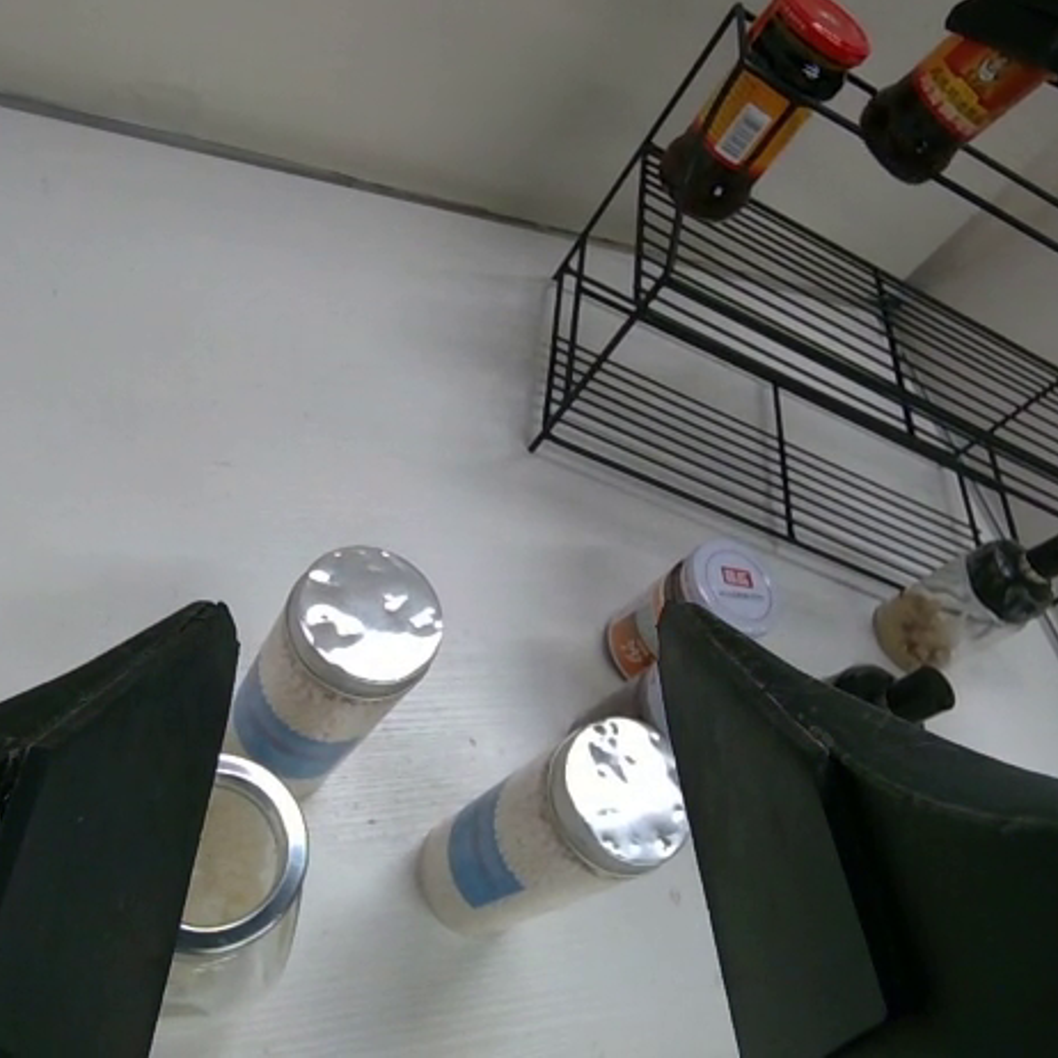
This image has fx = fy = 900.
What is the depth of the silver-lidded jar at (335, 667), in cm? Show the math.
True span: about 5.3 cm
Endpoints: (272, 626), (393, 705)
Span in pixels = sqrt((393 - 272)^2 + (705 - 626)^2) = 145 px
Depth = focal length * true span / span in pixels = 900 * 5.3 / 145 = 32.9 cm
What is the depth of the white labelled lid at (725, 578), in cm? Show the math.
True span: about 5.7 cm
Endpoints: (690, 557), (774, 607)
Span in pixels = sqrt((774 - 690)^2 + (607 - 557)^2) = 98 px
Depth = focal length * true span / span in pixels = 900 * 5.7 / 98 = 52.3 cm
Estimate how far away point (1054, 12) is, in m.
0.450
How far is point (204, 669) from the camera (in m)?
0.134
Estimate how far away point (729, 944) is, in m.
0.110
